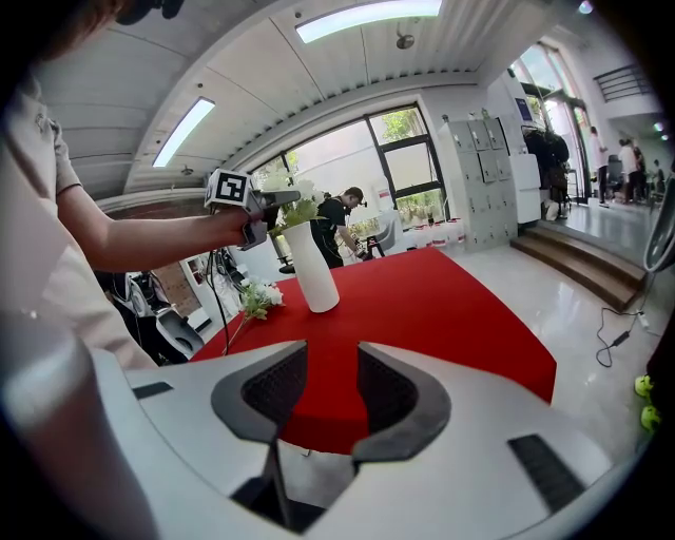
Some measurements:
- Estimate the distance between the camera and the surface at 238,309. Reply in plain English.
- 2.50 m.
- Estimate the distance between the camera and the surface at 313,246. Reply in plain English.
- 0.40 m.
- Estimate the distance between the camera and the surface at 203,306. Reply in plain English.
- 2.57 m.
